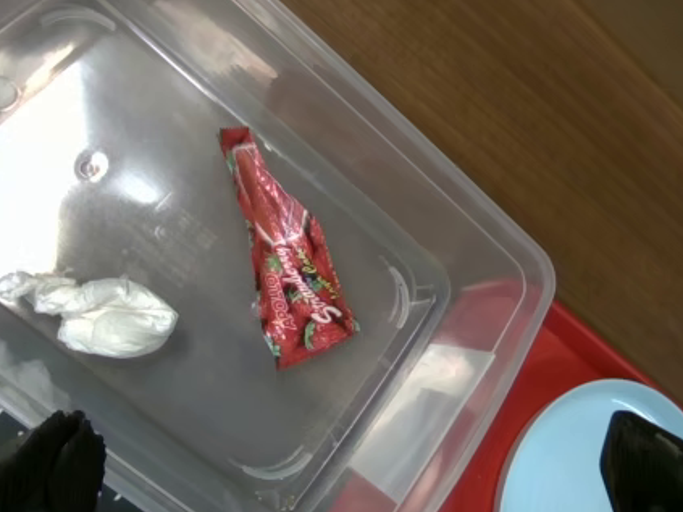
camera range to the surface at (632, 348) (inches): 15
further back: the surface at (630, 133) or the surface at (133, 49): surface at (630, 133)
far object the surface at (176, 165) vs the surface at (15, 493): surface at (176, 165)
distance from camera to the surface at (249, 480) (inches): 11
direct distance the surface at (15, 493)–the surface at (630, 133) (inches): 18
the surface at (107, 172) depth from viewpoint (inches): 11
